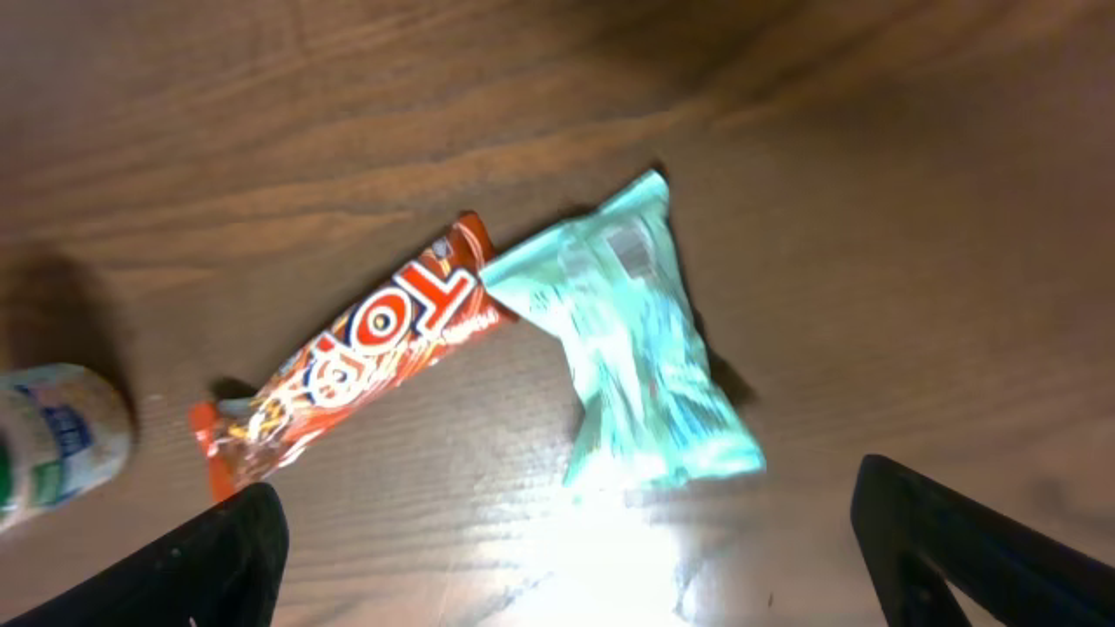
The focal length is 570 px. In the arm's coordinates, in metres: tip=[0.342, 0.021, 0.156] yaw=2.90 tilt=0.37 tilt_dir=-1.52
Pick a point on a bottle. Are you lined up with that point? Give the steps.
Bottle: at (63, 410)
Spot straight below the gripper: (590, 375)
Gap right in the image ≈ -0.236 m
Gap up in the image ≈ -0.022 m
Image right, in the arm's axes = (cos(yaw), sin(yaw)) = (cos(2.90), sin(2.90)) = (-0.971, 0.239)
Image up, in the arm's axes = (-sin(yaw), cos(yaw)) = (-0.239, -0.971)
Move = gap right · image right + gap up · image up = -0.236 · (-0.971, 0.239) + (-0.022) · (-0.239, -0.971) = (0.234, -0.035) m
Goal = tip + move = (0.342, 0.021) + (0.234, -0.035) = (0.576, -0.014) m
Distance to move = √(0.234² + (-0.035)²) = 0.237 m
Lined up (within 0.02 m)? 0.237 ≥ 0.02, so no
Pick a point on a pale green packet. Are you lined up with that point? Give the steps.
Pale green packet: at (586, 279)
Spot straight below the gripper: (590, 375)
Gap right in the image ≈ -0.002 m
Gap up in the image ≈ 0.038 m
Image right, in the arm's axes = (cos(yaw), sin(yaw)) = (cos(2.90), sin(2.90)) = (-0.971, 0.239)
Image up, in the arm's axes = (-sin(yaw), cos(yaw)) = (-0.239, -0.971)
Move = gap right · image right + gap up · image up = -0.002 · (-0.971, 0.239) + 0.038 · (-0.239, -0.971) = (-0.007, -0.037) m
Goal = tip + move = (0.342, 0.021) + (-0.007, -0.037) = (0.335, -0.016) m
Distance to move = √((-0.007)² + (-0.037)²) = 0.038 m
Lined up (within 0.02 m)? 0.038 ≥ 0.02, so no
